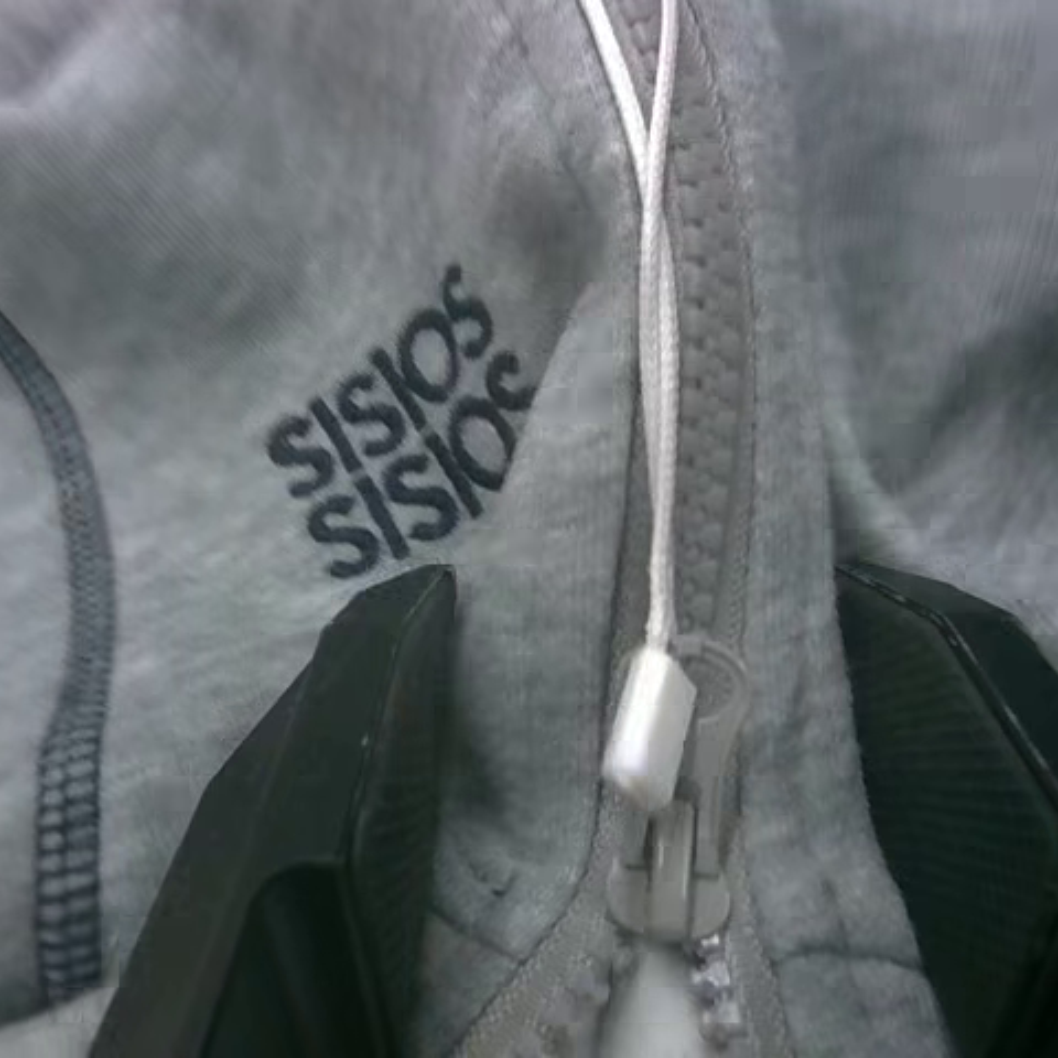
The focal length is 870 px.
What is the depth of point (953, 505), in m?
0.102
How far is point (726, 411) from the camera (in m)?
0.086
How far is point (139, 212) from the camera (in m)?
0.112
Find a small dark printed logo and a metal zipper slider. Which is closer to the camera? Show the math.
Small dark printed logo: at (393, 457), depth ~ 11.0 cm
Metal zipper slider: at (666, 887), depth ~ 7.9 cm
Comparison: 7.9 < 11.0
Closer to the camera: metal zipper slider
